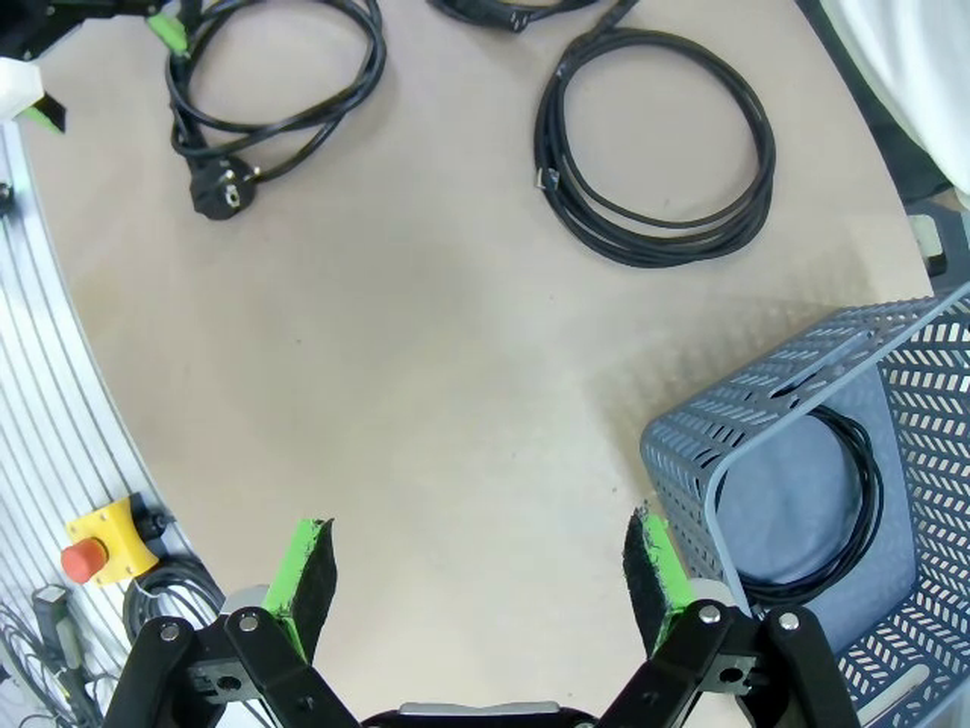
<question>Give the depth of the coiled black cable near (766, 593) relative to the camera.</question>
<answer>34.5 cm</answer>
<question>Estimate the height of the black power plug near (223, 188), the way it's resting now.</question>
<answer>3.3 cm</answer>
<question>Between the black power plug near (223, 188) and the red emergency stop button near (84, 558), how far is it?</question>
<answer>36.2 cm</answer>
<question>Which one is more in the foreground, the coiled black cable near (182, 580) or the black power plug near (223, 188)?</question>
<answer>The black power plug</answer>
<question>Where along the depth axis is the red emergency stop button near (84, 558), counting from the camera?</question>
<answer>38.4 cm</answer>
